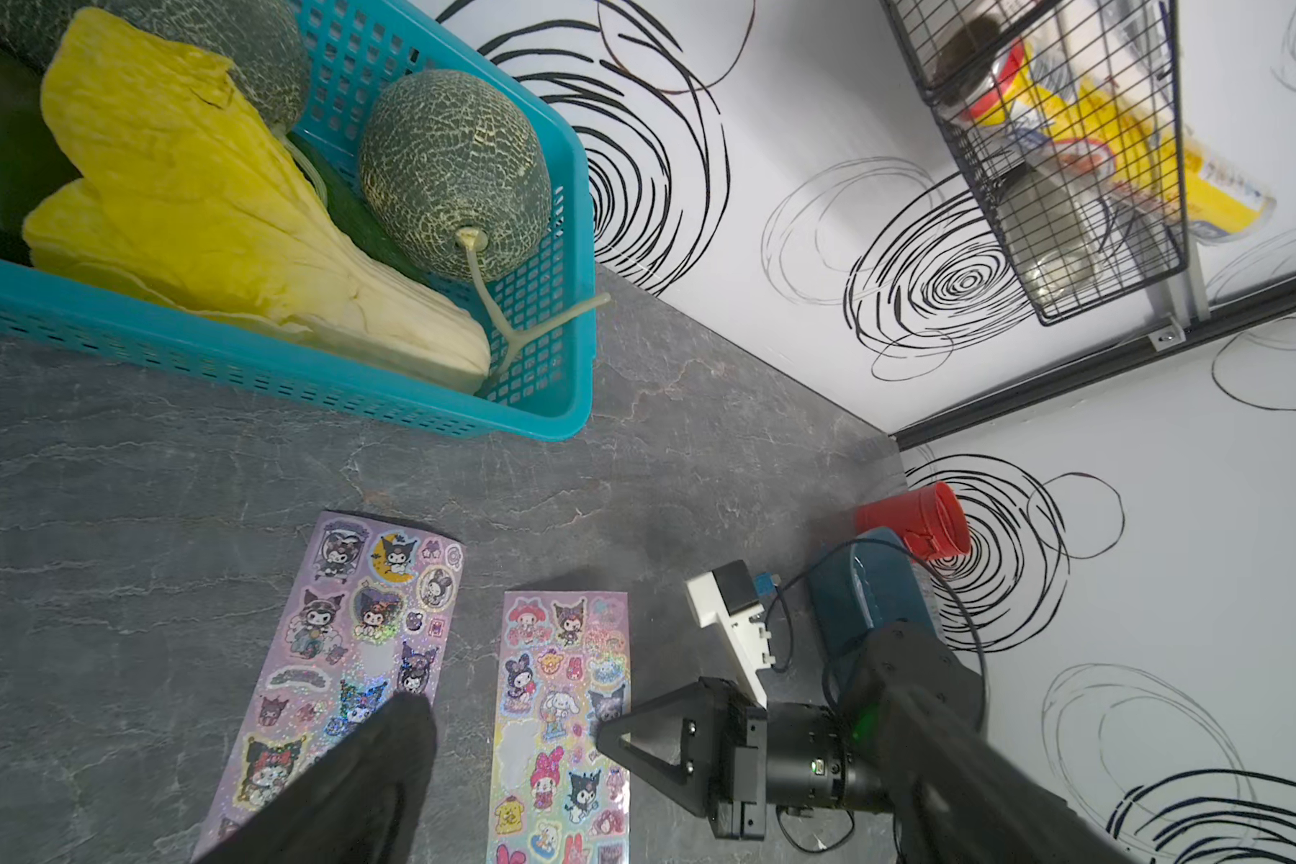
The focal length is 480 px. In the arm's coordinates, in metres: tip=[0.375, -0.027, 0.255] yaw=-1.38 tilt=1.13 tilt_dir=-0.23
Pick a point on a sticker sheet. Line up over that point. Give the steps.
Sticker sheet: pixel (561, 793)
Going straight down, the gripper lands at: (356, 717)
Gap right in the picture ≈ 0.130 m
Gap up in the picture ≈ -0.042 m
Picture right, in the arm's axes = (cos(yaw), sin(yaw)) = (cos(-1.38), sin(-1.38)) = (0.190, -0.982)
Picture up, in the arm's axes = (-sin(yaw), cos(yaw)) = (0.982, 0.190)
Move = gap right · picture right + gap up · picture up = 0.130 · (0.190, -0.982) + (-0.042) · (0.982, 0.190) = (-0.017, -0.136) m
Goal = tip + move = (0.375, -0.027) + (-0.017, -0.136) = (0.358, -0.163) m
Distance to move = √((-0.017)² + (-0.136)²) = 0.137 m
Lined up already (within 0.02 m)? 0.137 ≥ 0.02, so no
